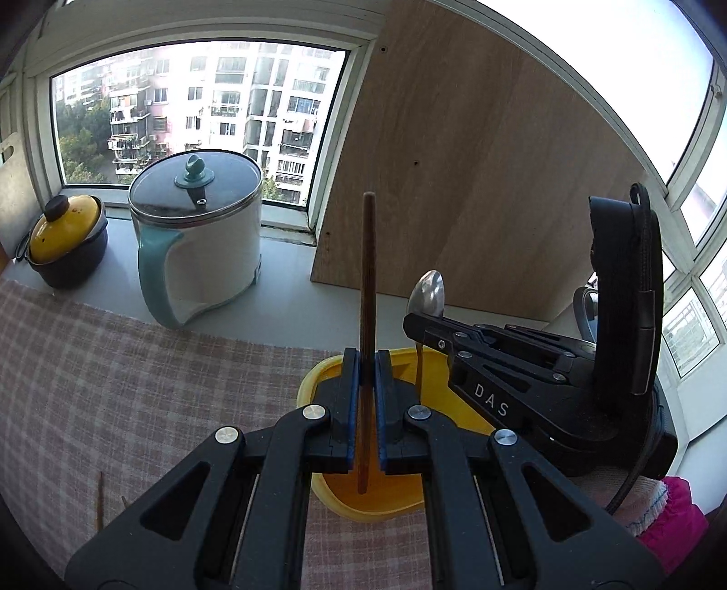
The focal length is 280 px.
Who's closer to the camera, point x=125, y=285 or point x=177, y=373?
point x=177, y=373
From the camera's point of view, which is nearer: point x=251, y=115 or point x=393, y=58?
point x=393, y=58
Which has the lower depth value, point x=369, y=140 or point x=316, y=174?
point x=369, y=140
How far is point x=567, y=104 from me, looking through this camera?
24.6 cm
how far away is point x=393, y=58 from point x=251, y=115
24.2 cm
